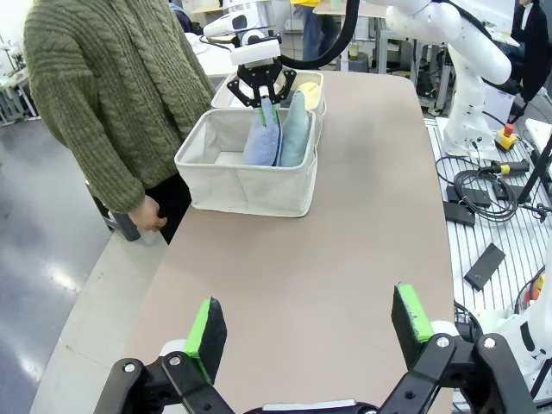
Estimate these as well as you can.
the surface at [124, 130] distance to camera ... 0.65 m
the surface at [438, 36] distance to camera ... 0.56 m
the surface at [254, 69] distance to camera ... 0.51 m
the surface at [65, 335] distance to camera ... 1.40 m
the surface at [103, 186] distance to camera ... 0.61 m
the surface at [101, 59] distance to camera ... 0.54 m
